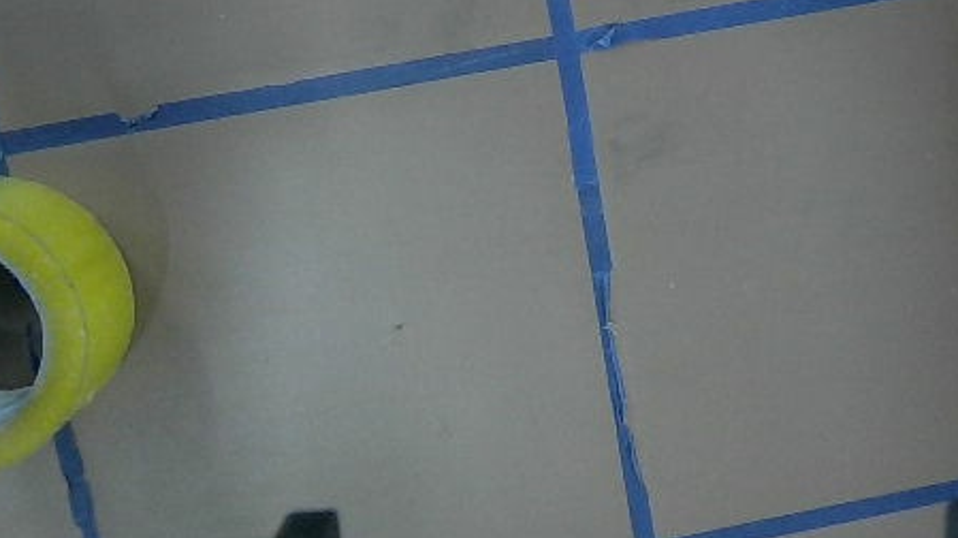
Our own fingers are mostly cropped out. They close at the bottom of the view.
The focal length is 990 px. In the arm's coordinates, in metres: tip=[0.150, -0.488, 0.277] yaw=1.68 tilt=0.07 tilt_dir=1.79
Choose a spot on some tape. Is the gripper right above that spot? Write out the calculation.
Tape: at (20, 223)
Where the gripper would land: (549, 247)
Error right in the image: about -0.203 m
Error up in the image: about 0.023 m
Image right, in the arm's axes = (cos(yaw), sin(yaw)) = (cos(1.68), sin(1.68)) = (-0.109, 0.994)
Image up, in the arm's axes = (-sin(yaw), cos(yaw)) = (-0.994, -0.109)
Move = error right * image right + error up * image up = -0.203 * (-0.109, 0.994) + 0.023 * (-0.994, -0.109) = (-0.001, -0.204) m
Target = tip + move = (0.150, -0.488) + (-0.001, -0.204) = (0.149, -0.692) m
Length of the move = sqrt((-0.001)^2 + (-0.204)^2) = 0.204 m
Lined up (within 0.02 m)? 0.204 >= 0.02, so no
